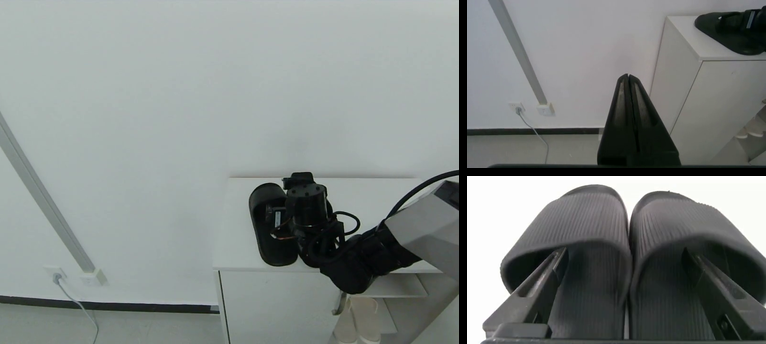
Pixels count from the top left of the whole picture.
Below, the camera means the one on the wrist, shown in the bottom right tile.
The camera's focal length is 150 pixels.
> Is the separation between point column 734, row 217 and the camera under 40cm? Return a boolean.
True
> In three-dimensional space, how far apart are point column 697, row 198 and point column 730, row 213? A rough figure will do.
8cm
> Give the depth of point column 625, row 195 relative to the camera. A rough figure will do.
26cm
> What distance separates point column 697, row 198 from the camera? A rough figure will do.
27cm
> How far would I have to move to get from point column 498, row 220 to point column 625, row 195 in a straight line? A rough figure will do.
26cm
